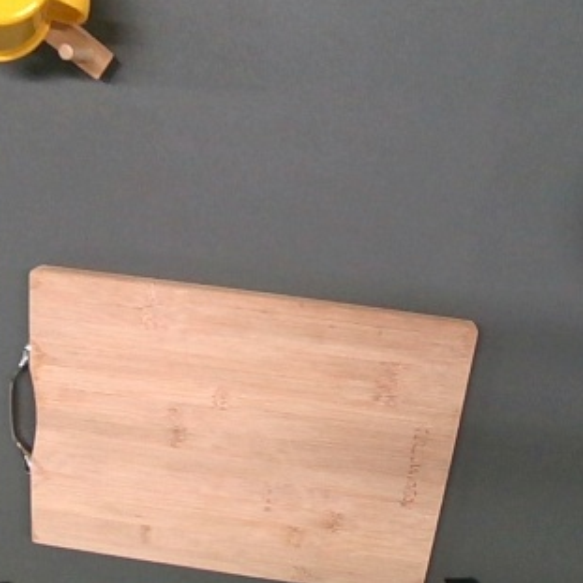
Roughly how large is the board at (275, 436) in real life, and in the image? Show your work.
True span ≈ 32.7 cm
Endpoints: (35, 403), (451, 461)
Span in the image = √((451 - 35)² + (461 - 403)²) = 420 px
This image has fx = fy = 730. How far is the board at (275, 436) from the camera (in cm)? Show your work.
Depth = focal length · true span / span in the image = 730 · 32.7 / 420 = 56.8 cm
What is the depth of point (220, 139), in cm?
50.8
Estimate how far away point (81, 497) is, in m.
0.597
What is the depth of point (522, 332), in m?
0.534
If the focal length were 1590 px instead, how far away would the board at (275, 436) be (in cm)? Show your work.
Depth = focal length · true span / span in the image = 1590 · 32.7 / 420 = 123.8 cm
